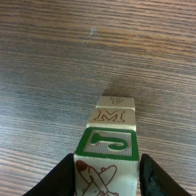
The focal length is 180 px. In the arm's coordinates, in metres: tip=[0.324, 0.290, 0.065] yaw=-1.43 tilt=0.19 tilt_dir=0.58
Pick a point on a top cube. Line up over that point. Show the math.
Top cube: at (107, 142)
Going straight down, the gripper lands at: (107, 162)
Error right in the picture ≈ 0.000 m
Error up in the picture ≈ 0.013 m
Picture right, in the arm's axes = (cos(yaw), sin(yaw)) = (cos(-1.43), sin(-1.43)) = (0.140, -0.990)
Picture up, in the arm's axes = (-sin(yaw), cos(yaw)) = (0.990, 0.140)
Move = error right × picture right + error up × picture up = 0.000 × (0.140, -0.990) + 0.013 × (0.990, 0.140) = (0.013, 0.002) m
New position = tip + move = (0.324, 0.290) + (0.013, 0.002) = (0.337, 0.292) m
Length of the move = √(0.013² + 0.002²) = 0.013 m
Lined up before moving (within 0.02 m)? 0.013 < 0.02, so yes
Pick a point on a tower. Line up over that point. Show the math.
Tower: at (112, 115)
Going straight down, the gripper lands at: (107, 162)
Error right in the picture ≈ 0.001 m
Error up in the picture ≈ 0.016 m
Picture right, in the arm's axes = (cos(yaw), sin(yaw)) = (cos(-1.43), sin(-1.43)) = (0.140, -0.990)
Picture up, in the arm's axes = (-sin(yaw), cos(yaw)) = (0.990, 0.140)
Move = error right × picture right + error up × picture up = 0.001 × (0.140, -0.990) + 0.016 × (0.990, 0.140) = (0.016, 0.001) m
New position = tip + move = (0.324, 0.290) + (0.016, 0.001) = (0.340, 0.291) m
Length of the move = √(0.016² + 0.001²) = 0.016 m
Lined up before moving (within 0.02 m)? 0.016 < 0.02, so yes
